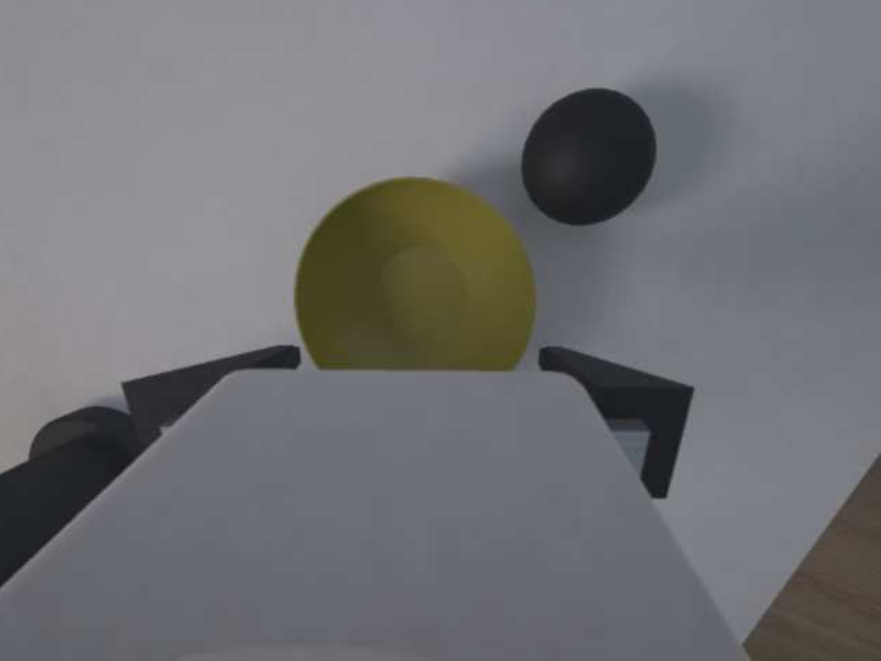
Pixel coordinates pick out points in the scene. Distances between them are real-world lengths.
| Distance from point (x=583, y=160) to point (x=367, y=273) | 14.1 cm |
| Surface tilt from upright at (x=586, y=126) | 68° |
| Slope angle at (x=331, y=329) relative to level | 53° |
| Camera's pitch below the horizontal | 78° |
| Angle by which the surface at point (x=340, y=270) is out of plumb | 43° |
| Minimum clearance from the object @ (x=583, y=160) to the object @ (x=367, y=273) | 2.0 cm |
